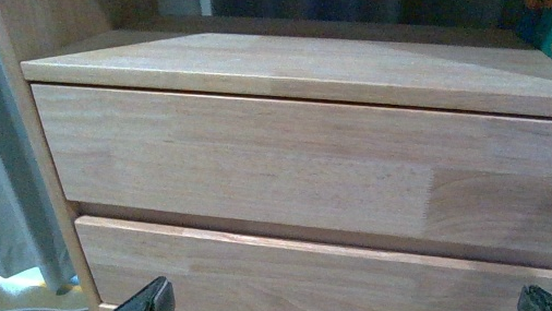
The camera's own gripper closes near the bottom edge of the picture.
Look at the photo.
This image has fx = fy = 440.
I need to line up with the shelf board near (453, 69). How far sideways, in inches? 5.0 to the right
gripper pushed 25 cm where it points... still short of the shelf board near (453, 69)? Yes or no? Yes.
